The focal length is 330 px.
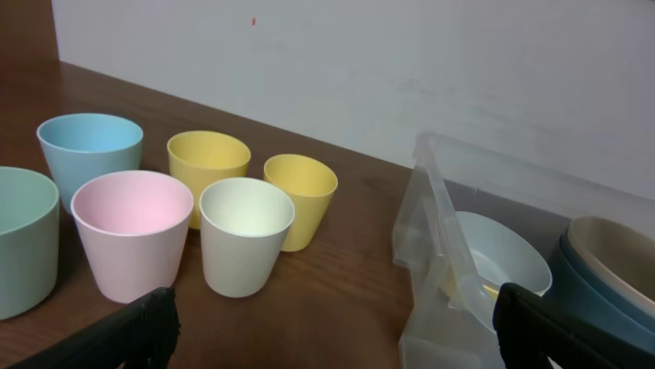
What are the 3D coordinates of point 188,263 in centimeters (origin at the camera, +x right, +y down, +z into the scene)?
(-13.1, 7.3, 30.8)

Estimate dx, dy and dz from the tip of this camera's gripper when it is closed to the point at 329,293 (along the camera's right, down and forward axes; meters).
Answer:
(0.000, 0.072, 0.228)

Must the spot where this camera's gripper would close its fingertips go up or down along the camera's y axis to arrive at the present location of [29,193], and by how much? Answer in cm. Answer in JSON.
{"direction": "up", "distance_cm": 2.8}

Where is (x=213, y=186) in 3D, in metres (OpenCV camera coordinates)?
(-0.095, 0.001, 0.272)

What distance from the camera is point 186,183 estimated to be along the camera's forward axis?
30.7 cm

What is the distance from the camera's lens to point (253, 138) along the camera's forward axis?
571 millimetres

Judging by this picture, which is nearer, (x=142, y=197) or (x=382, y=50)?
(x=142, y=197)

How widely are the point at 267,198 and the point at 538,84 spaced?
0.488 metres

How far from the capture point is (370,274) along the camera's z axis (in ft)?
1.192

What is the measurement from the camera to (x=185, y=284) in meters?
0.289

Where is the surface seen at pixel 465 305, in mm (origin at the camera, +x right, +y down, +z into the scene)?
(71, 63, 173)

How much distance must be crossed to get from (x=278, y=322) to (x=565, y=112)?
1.833ft

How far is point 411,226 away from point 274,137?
1.063ft

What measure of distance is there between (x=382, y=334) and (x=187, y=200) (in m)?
0.204

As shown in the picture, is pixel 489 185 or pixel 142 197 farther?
pixel 489 185

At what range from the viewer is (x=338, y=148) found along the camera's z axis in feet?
2.080

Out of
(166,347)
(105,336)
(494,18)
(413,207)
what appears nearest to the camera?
(105,336)

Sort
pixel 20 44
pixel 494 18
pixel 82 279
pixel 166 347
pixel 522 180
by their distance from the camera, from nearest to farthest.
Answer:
pixel 166 347, pixel 82 279, pixel 522 180, pixel 494 18, pixel 20 44

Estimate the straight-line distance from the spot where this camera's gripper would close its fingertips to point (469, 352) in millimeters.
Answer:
151

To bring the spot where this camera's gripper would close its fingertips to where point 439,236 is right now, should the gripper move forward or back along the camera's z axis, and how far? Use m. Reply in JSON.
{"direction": "forward", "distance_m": 0.132}

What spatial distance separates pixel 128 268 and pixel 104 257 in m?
0.016

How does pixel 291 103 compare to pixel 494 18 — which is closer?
pixel 494 18

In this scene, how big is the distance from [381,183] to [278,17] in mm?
321

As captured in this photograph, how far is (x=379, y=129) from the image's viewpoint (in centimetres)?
61.0

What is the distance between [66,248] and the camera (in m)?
0.286

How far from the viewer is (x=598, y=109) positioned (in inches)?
21.04

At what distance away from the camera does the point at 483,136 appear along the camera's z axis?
0.585 m
